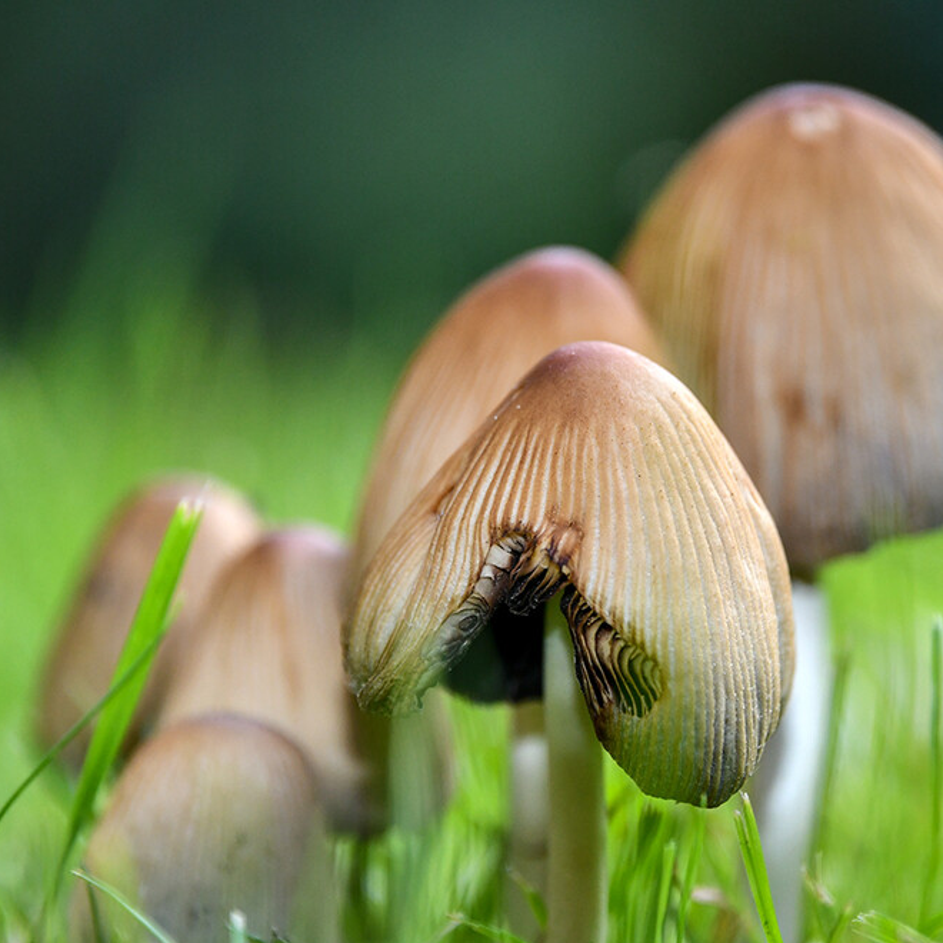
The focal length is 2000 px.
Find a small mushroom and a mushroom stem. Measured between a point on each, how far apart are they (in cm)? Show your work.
Small mushroom: at (285, 666), depth ~ 16.1 cm
Mushroom stem: at (572, 802), depth ~ 14.4 cm
Offset in the image plane ~ 2.5 cm
Depth offset = 16.1 - 14.4 = 1.7 cm
Straight-line distance = sqrt(offset in the image plane**2 + depth offset**2) = sqrt(2.5**2 + 1.7**2) = 3.0 cm
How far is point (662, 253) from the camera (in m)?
0.17
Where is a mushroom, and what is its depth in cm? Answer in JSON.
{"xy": [849, 347], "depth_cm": 15.9}
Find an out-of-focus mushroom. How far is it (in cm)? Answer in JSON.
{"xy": [443, 425], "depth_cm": 15.0}
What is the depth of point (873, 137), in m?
0.17
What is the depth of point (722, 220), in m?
0.16
